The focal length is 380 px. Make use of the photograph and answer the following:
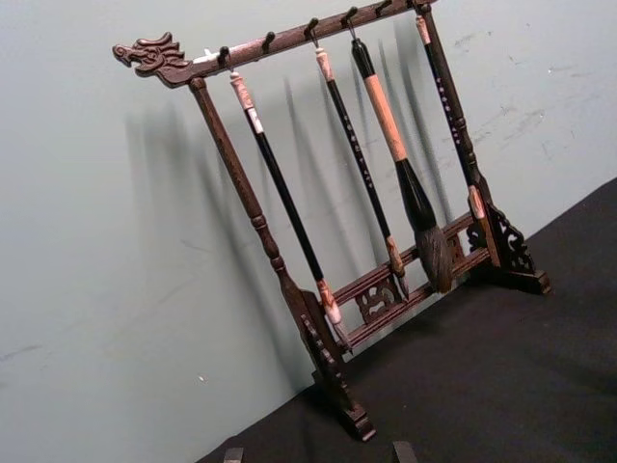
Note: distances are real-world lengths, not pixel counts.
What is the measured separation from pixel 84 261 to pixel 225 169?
0.21 meters

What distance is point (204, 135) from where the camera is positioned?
49.2cm

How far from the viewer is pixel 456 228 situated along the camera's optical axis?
511 millimetres

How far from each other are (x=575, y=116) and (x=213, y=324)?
712 millimetres

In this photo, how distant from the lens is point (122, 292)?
473mm

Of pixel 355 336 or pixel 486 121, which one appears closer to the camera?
pixel 355 336

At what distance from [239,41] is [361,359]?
46.2 cm

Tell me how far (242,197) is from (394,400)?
30.1 centimetres

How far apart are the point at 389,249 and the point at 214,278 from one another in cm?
23.1

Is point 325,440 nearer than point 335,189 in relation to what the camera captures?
Yes

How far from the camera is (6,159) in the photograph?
0.43 metres

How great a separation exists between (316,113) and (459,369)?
14.97 inches

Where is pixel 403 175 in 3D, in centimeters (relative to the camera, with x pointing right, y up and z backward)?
(10.7, 5.8, -43.5)

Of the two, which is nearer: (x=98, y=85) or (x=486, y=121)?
(x=98, y=85)

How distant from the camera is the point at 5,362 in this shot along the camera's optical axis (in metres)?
0.44

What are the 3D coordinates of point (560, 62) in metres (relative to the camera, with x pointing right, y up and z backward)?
(0.440, 0.287, -0.661)

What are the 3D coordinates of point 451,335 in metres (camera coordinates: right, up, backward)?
(0.191, -0.148, -0.510)

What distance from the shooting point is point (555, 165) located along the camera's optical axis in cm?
67.2

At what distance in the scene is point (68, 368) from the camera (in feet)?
1.50

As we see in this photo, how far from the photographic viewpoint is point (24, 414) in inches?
17.51

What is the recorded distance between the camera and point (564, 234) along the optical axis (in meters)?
0.60
